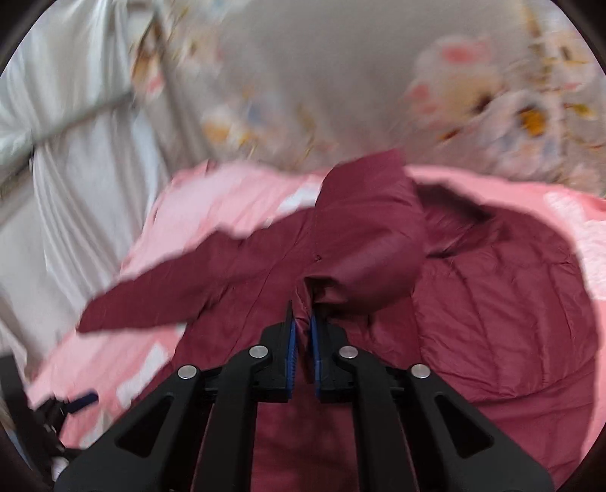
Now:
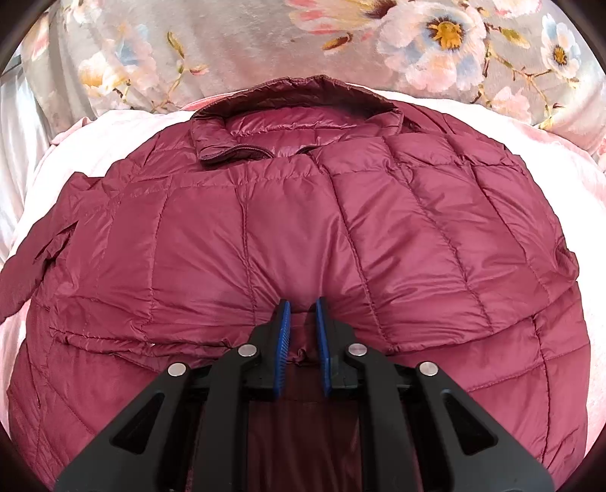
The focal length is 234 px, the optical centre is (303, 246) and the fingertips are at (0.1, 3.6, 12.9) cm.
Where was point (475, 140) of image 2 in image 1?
[549, 245]
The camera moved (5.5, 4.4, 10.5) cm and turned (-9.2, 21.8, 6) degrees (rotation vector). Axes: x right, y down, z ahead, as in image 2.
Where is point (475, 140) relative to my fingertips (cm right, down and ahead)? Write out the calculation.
Same point in image 1: (549, 245)
Lens distortion: too large to triangulate
Depth: about 17.1 cm
Right of the camera: about 17.5 cm
Down from the camera: about -10.7 cm
Offset = (right, down, depth) - fingertips = (17.5, -10.7, 17.1) - (0.1, 3.6, 12.9) = (17.4, -14.3, 4.2) cm
Is that point where the fingertips would close? no
